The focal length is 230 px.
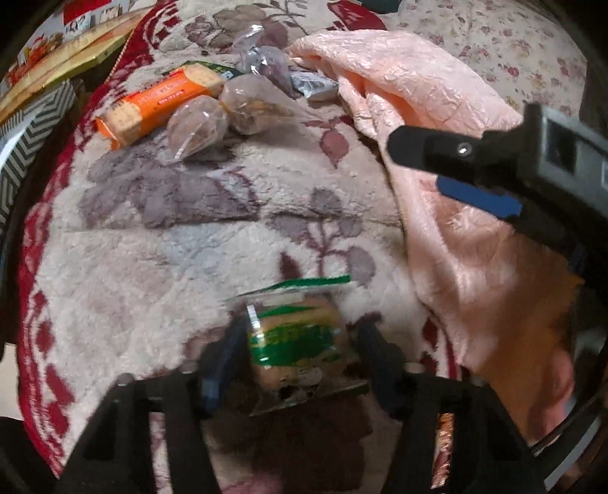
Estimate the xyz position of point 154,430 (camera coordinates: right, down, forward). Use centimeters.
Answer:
(-7.9, 9.1, 8.1)

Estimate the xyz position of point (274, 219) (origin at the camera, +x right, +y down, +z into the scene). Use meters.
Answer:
(-0.016, -0.026, 0.143)

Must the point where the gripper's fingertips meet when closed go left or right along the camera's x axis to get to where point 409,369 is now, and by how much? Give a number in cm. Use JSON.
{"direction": "right", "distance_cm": 4.1}

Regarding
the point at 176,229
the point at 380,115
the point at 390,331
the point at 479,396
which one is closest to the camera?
the point at 479,396

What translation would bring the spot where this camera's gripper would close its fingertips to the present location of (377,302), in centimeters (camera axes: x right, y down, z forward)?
(5.1, -0.7, 1.7)

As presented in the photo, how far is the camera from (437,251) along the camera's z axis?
154mm

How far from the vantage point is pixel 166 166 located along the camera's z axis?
0.435ft

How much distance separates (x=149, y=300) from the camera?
10.5 cm

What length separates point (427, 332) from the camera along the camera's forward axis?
156mm

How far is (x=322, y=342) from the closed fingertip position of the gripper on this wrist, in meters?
0.030

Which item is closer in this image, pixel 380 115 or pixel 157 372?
pixel 157 372

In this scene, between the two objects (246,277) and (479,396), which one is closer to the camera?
(479,396)

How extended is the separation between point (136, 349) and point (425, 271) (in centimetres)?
19.6

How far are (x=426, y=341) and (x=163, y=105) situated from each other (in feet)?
0.911

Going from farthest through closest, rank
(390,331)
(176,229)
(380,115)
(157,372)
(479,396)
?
(380,115), (390,331), (176,229), (157,372), (479,396)

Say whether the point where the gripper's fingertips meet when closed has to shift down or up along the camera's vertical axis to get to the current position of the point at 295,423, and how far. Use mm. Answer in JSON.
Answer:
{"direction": "down", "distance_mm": 54}

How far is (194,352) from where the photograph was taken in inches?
4.08

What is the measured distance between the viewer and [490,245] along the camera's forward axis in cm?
15.1

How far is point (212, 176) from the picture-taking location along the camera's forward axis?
0.130 meters

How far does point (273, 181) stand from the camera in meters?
0.139

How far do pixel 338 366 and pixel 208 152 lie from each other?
0.525ft

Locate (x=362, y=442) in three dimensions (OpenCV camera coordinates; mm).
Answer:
(39, 115, 111)

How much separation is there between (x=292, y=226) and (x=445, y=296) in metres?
0.127

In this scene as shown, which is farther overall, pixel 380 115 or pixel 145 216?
pixel 380 115

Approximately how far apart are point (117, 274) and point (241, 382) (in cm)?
9.3

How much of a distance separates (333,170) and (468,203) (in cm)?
10.8

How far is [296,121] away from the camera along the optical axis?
15.1cm
